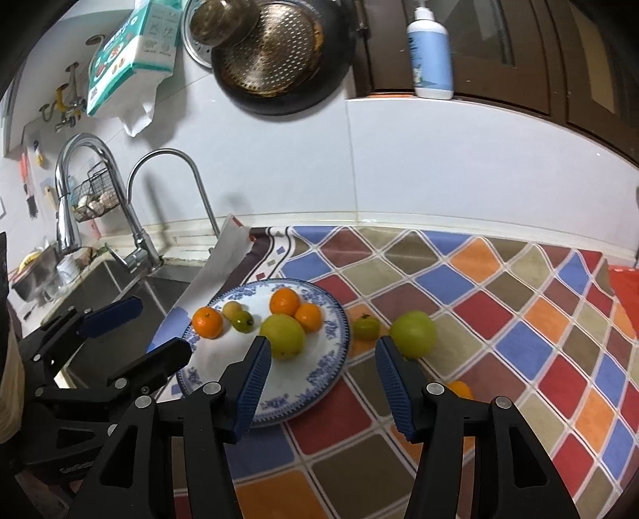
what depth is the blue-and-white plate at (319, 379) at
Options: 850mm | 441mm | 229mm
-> 229mm
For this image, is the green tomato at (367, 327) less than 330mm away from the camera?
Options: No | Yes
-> Yes
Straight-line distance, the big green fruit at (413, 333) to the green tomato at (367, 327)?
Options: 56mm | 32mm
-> 56mm
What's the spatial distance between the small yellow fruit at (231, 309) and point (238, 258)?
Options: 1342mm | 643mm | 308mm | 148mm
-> 148mm
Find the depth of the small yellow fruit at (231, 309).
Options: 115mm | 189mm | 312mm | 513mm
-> 312mm
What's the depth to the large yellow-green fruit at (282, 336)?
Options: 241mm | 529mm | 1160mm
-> 241mm
